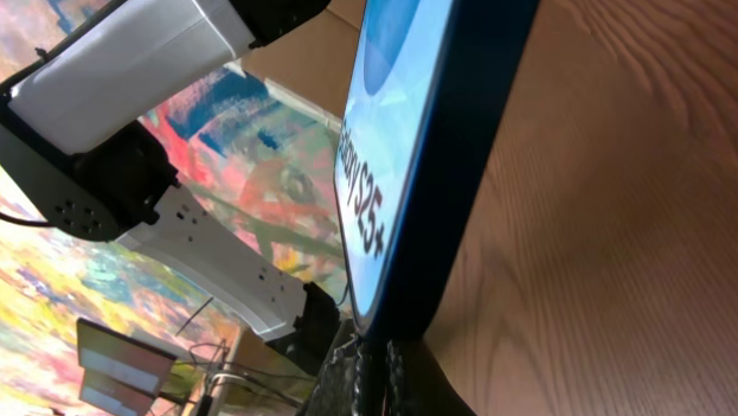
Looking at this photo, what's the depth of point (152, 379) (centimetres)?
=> 167.3 centimetres
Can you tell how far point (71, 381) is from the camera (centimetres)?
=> 195.9 centimetres
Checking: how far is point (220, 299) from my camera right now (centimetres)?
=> 38.9 centimetres
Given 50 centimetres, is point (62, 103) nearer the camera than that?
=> Yes
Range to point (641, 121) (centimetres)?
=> 33.6 centimetres
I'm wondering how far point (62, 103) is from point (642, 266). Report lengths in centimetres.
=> 41.5 centimetres
